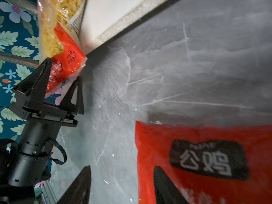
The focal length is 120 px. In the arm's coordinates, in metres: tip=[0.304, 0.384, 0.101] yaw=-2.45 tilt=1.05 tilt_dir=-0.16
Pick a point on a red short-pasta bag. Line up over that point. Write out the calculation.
Red short-pasta bag: pixel (60, 37)
Going straight down, the gripper lands at: (152, 163)
Error right in the image ~ -0.107 m
Error up in the image ~ 0.169 m
Image right, in the arm's axes = (cos(yaw), sin(yaw)) = (cos(-2.45), sin(-2.45)) = (-0.770, -0.638)
Image up, in the arm's axes = (-sin(yaw), cos(yaw)) = (0.638, -0.770)
Move = error right * image right + error up * image up = -0.107 * (-0.770, -0.638) + 0.169 * (0.638, -0.770) = (0.190, -0.062) m
Goal = tip + move = (0.304, 0.384) + (0.190, -0.062) = (0.494, 0.322) m
Distance to move = sqrt(0.190**2 + (-0.062)**2) = 0.200 m
Already lined up (within 0.02 m)? 0.200 >= 0.02, so no
